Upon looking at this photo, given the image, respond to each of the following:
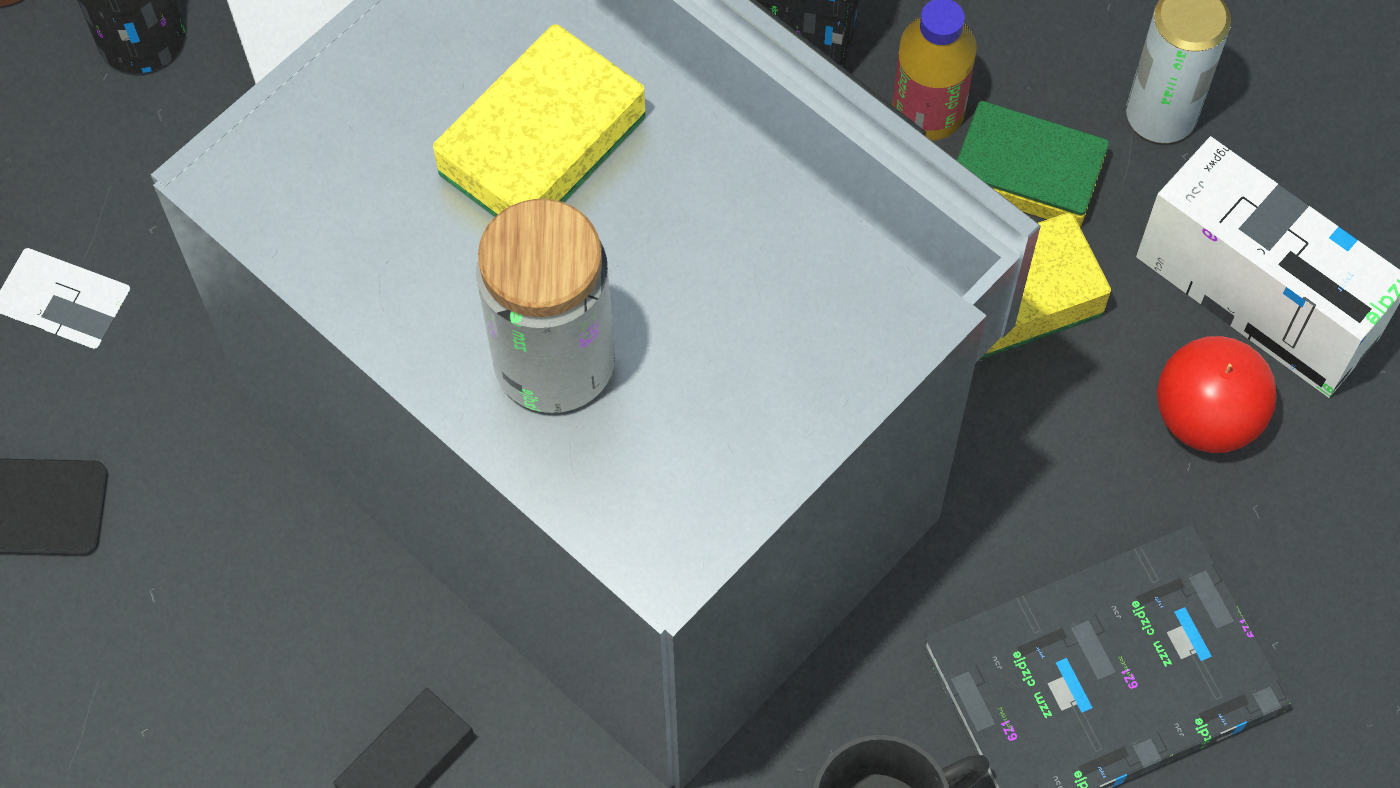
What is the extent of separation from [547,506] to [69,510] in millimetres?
480

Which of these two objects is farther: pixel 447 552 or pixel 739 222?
pixel 447 552

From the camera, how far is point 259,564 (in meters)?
1.66

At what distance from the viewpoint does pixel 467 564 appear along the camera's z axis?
5.090ft

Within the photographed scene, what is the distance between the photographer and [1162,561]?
1.64 metres

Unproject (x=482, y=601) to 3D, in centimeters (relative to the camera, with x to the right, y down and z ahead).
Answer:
(-14.3, 13.6, 160.2)

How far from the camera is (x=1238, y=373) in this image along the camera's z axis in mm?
1639

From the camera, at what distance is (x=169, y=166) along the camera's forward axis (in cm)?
143.0

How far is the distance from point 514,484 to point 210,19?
0.66 meters

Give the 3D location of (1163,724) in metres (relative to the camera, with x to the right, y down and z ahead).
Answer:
(0.303, 0.216, 1.594)

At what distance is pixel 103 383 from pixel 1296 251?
32.74 inches

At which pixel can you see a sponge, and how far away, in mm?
[541,125], 1402 mm

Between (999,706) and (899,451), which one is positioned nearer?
(899,451)

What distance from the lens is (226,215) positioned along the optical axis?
4.649 feet

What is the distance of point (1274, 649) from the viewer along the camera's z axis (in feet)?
5.37

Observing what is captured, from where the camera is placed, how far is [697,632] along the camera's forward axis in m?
1.35

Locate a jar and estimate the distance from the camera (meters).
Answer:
[546, 305], 1.244 meters

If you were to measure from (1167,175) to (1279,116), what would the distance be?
100 mm

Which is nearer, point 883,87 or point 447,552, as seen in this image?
point 447,552
